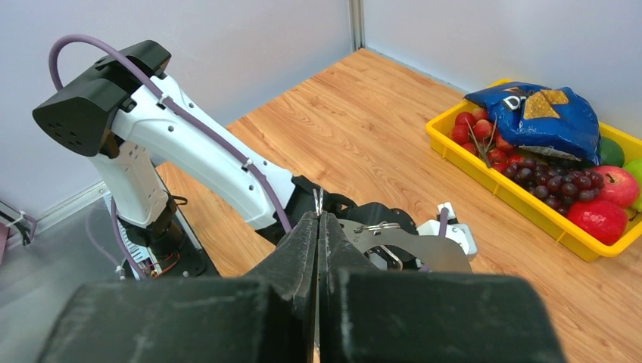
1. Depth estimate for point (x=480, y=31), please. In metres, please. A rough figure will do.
0.71 metres
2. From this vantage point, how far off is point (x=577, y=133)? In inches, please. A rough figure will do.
22 inches
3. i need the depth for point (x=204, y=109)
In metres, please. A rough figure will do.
0.86 metres
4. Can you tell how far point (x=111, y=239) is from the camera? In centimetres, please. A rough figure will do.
68 centimetres
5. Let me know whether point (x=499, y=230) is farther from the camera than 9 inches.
yes
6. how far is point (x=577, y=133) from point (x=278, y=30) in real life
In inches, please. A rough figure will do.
28 inches
